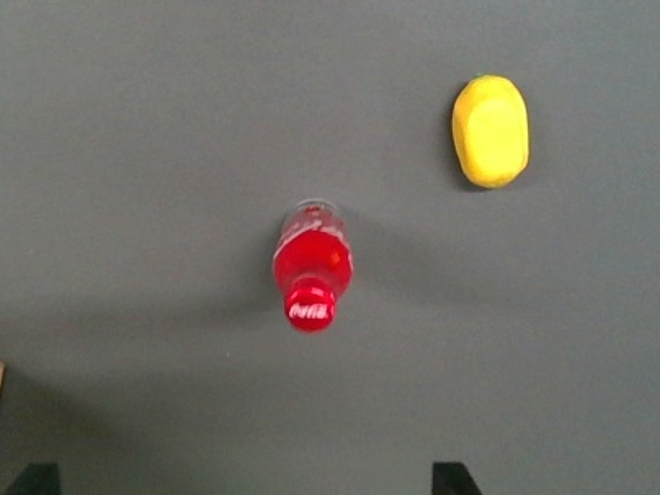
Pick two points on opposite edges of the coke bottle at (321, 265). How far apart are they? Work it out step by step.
Actual size ≈ 4.9 cm
Edges: (273, 265), (352, 265)
Size in pixels = 352 - 273 = 79 px
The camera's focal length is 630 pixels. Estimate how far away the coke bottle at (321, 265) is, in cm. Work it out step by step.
Depth = focal length · actual size / size in pixels = 630 · 4.9 / 79 = 39.1 cm
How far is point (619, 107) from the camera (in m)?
0.48
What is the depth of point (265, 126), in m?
0.50
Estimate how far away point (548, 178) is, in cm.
49.7
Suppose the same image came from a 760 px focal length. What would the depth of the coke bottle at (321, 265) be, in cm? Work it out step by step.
Depth = focal length · actual size / size in pixels = 760 · 4.9 / 79 = 47.1 cm
